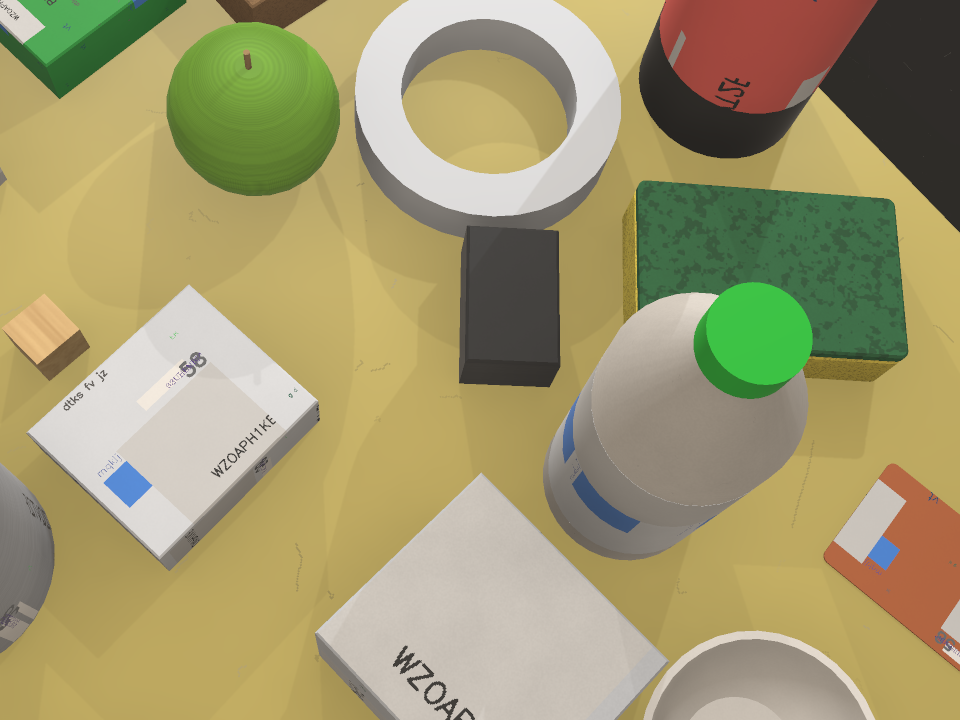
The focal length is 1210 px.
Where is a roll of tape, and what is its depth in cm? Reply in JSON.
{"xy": [520, 38], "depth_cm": 54.1}
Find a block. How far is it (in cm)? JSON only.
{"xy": [46, 337], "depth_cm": 46.9}
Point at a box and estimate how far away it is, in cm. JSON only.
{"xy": [486, 627], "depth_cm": 39.4}
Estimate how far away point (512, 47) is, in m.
0.550
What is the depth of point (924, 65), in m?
0.983
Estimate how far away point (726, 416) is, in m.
0.350
